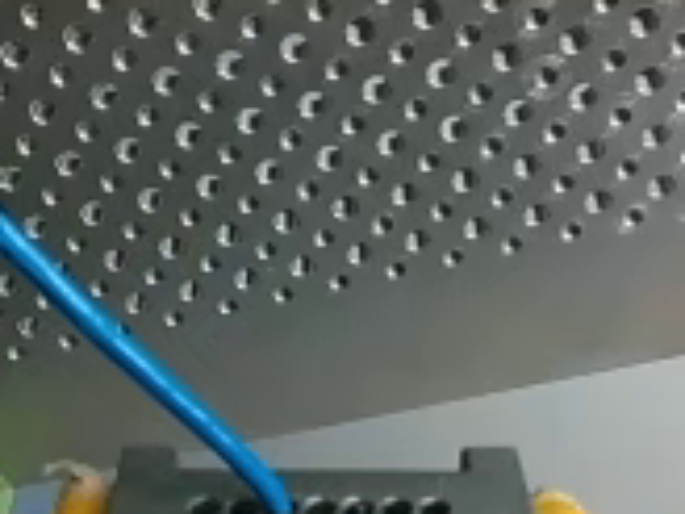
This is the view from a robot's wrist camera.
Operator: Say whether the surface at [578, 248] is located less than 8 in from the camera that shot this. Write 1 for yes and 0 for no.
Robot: 0
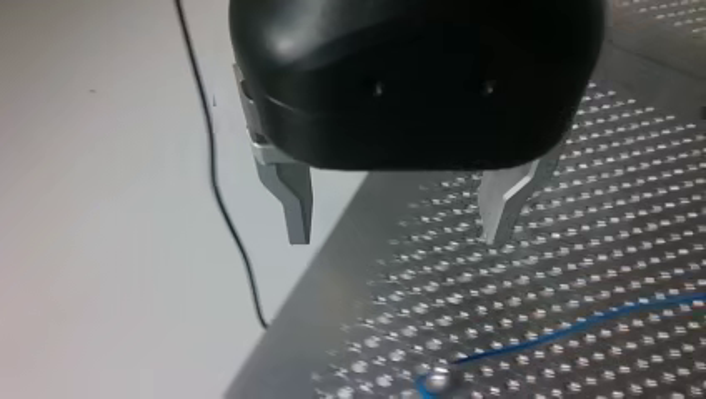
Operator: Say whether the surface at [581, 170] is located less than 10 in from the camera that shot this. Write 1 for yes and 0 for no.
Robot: 0
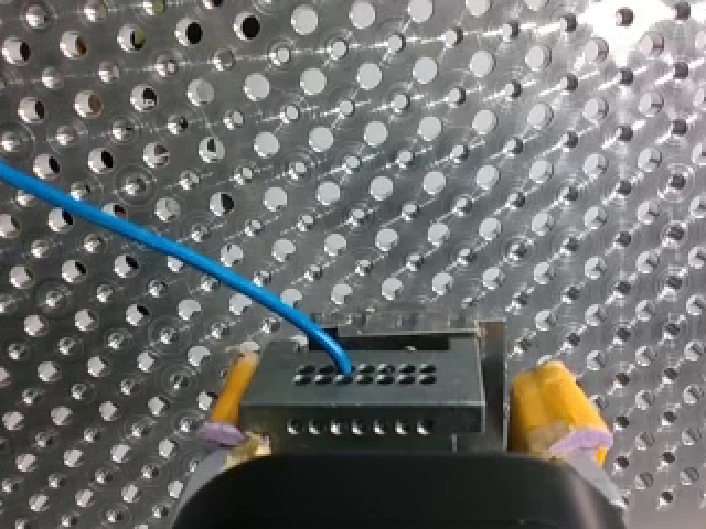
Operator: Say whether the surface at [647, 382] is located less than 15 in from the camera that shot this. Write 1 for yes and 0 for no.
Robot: 1
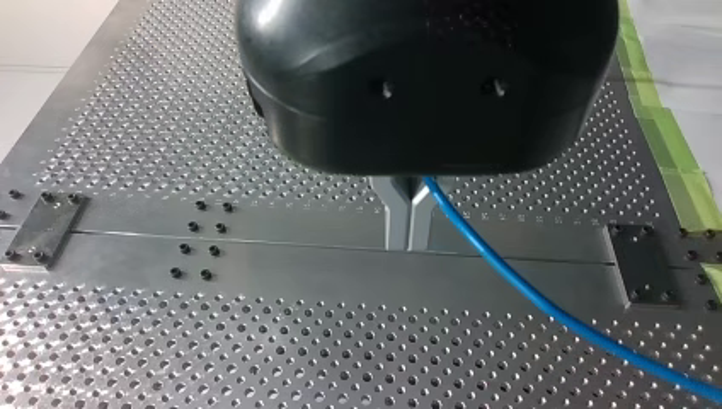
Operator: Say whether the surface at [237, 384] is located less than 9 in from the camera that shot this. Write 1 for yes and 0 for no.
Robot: 0
